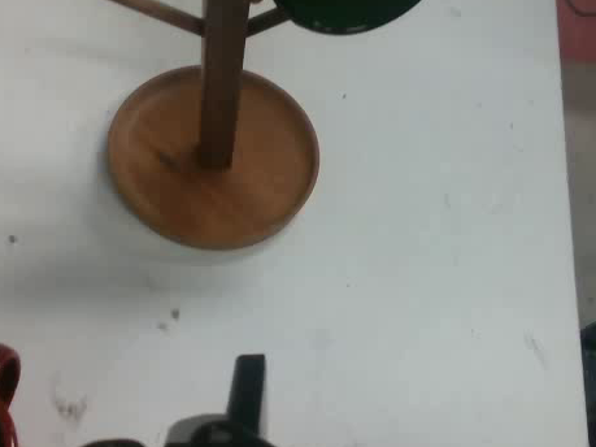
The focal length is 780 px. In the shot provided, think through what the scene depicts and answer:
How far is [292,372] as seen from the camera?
51.0 centimetres

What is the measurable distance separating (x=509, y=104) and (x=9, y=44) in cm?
39.8

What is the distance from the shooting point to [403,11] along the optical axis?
399mm

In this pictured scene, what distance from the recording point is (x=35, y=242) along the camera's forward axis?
53.3cm

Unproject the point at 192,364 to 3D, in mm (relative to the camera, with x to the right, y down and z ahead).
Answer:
(-68, 91, 505)

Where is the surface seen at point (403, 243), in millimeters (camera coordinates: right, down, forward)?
(76, 15, 569)

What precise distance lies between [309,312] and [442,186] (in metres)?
0.151

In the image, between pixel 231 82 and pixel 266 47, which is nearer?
pixel 231 82

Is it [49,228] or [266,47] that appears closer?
[49,228]

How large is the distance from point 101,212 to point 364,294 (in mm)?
192

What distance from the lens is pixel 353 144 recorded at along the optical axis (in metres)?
0.608

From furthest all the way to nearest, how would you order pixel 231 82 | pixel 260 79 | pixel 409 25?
1. pixel 409 25
2. pixel 260 79
3. pixel 231 82

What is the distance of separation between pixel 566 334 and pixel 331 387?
0.174 meters

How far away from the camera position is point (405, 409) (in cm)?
50.7

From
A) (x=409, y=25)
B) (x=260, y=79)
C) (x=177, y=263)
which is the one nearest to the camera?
(x=177, y=263)

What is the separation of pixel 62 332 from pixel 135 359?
0.163 ft

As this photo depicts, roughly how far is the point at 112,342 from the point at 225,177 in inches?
5.58

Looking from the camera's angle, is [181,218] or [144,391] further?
[181,218]

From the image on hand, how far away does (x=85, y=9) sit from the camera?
0.635 m

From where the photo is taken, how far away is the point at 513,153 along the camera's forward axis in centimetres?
62.3

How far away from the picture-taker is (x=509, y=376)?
528 millimetres

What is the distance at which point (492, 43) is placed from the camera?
2.226 ft

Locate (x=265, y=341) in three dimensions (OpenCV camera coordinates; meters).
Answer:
(-0.021, 0.078, 0.519)
